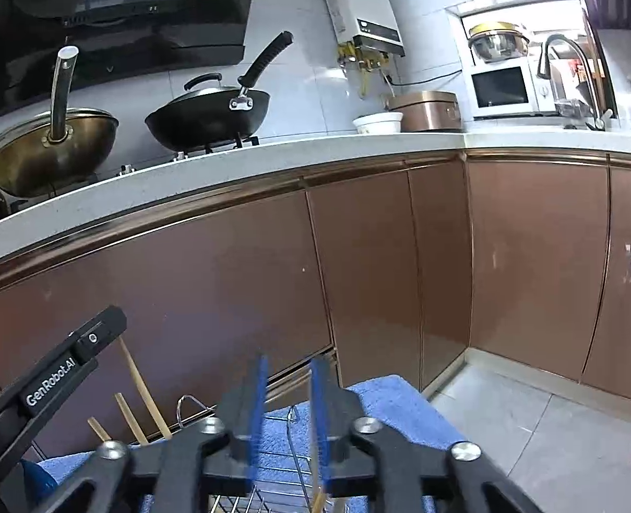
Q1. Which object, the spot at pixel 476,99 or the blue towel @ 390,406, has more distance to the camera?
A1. The spot at pixel 476,99

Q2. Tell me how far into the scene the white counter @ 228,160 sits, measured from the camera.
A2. 0.436 meters

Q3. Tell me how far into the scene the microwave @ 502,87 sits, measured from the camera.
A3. 1.081 meters

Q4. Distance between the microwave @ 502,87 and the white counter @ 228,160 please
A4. 1.292 meters

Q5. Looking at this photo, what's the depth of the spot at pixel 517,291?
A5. 0.844 meters

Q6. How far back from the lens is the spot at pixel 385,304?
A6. 0.700 meters

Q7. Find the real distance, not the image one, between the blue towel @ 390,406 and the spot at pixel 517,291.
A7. 0.706 meters

